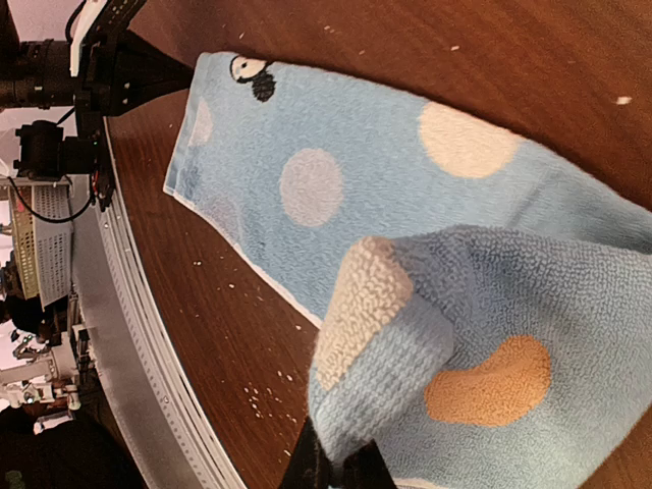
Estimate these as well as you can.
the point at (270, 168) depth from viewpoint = 21.2 centimetres.
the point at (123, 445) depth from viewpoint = 75.7 centimetres.
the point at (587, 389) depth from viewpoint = 8.5 centimetres.
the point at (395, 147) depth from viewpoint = 15.8 centimetres.
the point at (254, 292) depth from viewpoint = 24.0 centimetres.
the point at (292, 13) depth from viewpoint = 19.4 centimetres.
